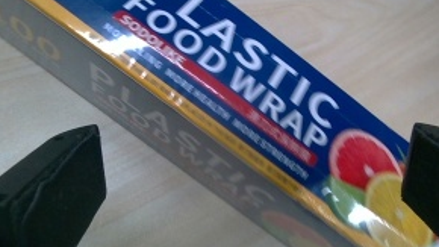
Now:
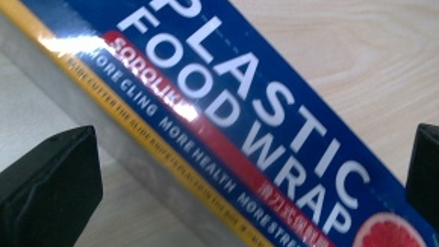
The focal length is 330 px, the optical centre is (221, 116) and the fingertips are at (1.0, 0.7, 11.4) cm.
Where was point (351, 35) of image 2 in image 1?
[317, 13]
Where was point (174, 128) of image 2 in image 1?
[177, 76]
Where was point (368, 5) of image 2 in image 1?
out of view
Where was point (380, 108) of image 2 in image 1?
[351, 70]
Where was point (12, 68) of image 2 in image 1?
[36, 68]
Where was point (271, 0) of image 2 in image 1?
out of view
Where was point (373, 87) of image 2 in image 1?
[342, 53]
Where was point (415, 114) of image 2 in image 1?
[383, 72]
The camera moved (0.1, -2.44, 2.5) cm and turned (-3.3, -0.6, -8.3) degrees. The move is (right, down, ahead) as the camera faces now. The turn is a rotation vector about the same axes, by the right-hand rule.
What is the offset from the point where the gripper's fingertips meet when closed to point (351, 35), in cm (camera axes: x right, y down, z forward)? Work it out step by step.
Same point in image 1: (317, 13)
Lens distortion: small
Corrected for the turn = (317, 13) rotated by (3.3, 0.6, 8.3) degrees = (338, 7)
Parallax in y = 7 − 35 = -28 px
Pixels from centre = 7 − 116 = -109 px
Depth = (focal length × move down − pixels from centre × move ahead) / parallax = (330 × (-2.44) − (-109) × 2.5) / (-28) = (-805.2 − (-272.5)) / (-28) = -532.7 / (-28) = 19.0 cm
Right of the camera = (x − centre x) × depth / focal length = (351 − 221) × 19.0 / 330 = 7.5 cm
Down from the camera = (y − centre y) × depth / focal length = (35 − 116) × 19.0 / 330 = -4.7 cm
From the fingertips = (right, down, depth) − fingertips = (7.5, -4.7, 19.0) − (1.0, 0.7, 11.4) = (6.5, -5.4, 7.6) cm
Would closing now pinch that exact spot? no
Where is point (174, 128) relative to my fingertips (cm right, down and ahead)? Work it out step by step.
Same point in image 1: (177, 76)
Lens distortion: small
Corrected for the turn = (177, 76) rotated by (3.3, 0.6, 8.3) degrees = (188, 51)
Parallax in y = 51 − 128 = -77 px
Pixels from centre = 51 − 116 = -65 px
Depth = (focal length × move down − pixels from centre × move ahead) / parallax = (330 × (-2.44) − (-65) × 2.5) / (-77) = (-805.2 − (-162.5)) / (-77) = -642.7 / (-77) = 8.3 cm
Right of the camera = (x − centre x) × depth / focal length = (174 − 221) × 8.3 / 330 = -1.2 cm
Down from the camera = (y − centre y) × depth / focal length = (128 − 116) × 8.3 / 330 = 0.3 cm
From the fingertips = (right, down, depth) − fingertips = (-1.2, 0.3, 8.3) − (1.0, 0.7, 11.4) = (-2.2, -0.4, -3.1) cm
Would closing now pinch that exact spot? maybe
